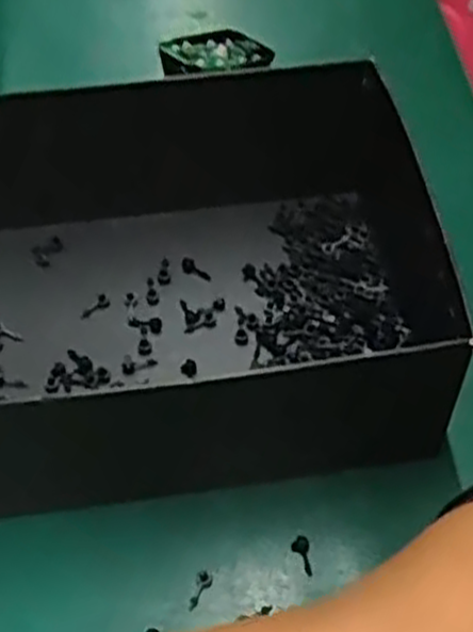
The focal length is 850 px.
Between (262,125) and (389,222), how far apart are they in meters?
0.08

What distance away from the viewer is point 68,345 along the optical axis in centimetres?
43.6

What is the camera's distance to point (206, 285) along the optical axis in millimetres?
460

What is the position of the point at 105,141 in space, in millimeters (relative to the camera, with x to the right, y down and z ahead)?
(-67, -89, 467)

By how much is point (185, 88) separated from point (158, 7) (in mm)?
225

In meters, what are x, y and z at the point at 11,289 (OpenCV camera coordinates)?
(-0.118, -0.012, 0.461)

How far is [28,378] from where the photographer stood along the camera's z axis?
0.42 metres

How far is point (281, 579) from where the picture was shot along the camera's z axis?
353 mm

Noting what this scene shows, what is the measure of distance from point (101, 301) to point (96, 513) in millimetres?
124

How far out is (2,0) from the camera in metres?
0.65

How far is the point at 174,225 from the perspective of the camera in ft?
1.59

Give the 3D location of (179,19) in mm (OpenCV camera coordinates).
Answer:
(-39, -203, 635)

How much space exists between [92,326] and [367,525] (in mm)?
175

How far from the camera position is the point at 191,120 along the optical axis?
0.46m

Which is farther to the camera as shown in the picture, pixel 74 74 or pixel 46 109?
pixel 74 74

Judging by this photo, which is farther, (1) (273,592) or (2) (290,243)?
(2) (290,243)

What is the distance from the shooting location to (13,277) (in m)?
0.47

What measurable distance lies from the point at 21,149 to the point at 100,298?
87 millimetres

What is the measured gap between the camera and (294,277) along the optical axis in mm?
459

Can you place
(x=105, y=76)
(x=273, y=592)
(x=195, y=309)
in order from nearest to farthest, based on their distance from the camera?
(x=273, y=592), (x=195, y=309), (x=105, y=76)

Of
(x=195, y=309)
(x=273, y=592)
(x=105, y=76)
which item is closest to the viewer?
(x=273, y=592)

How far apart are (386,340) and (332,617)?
0.659ft

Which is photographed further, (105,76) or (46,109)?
(105,76)
